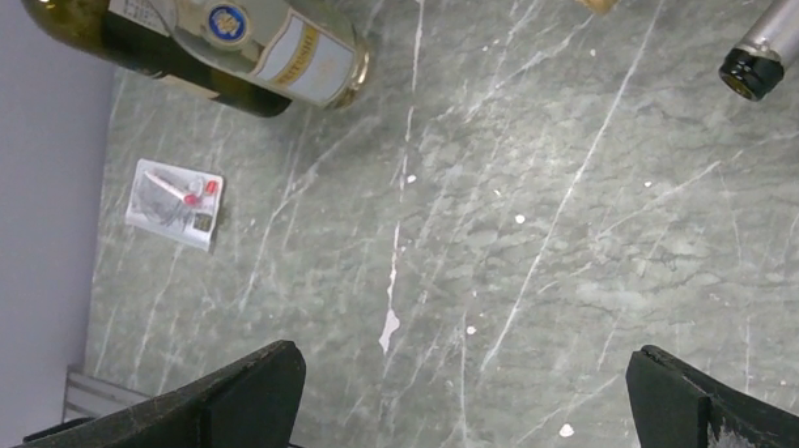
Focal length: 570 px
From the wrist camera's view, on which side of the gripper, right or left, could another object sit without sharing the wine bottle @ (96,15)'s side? right
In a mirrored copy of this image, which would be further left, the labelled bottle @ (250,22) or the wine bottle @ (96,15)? the labelled bottle
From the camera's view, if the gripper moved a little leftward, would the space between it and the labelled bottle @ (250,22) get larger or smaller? smaller
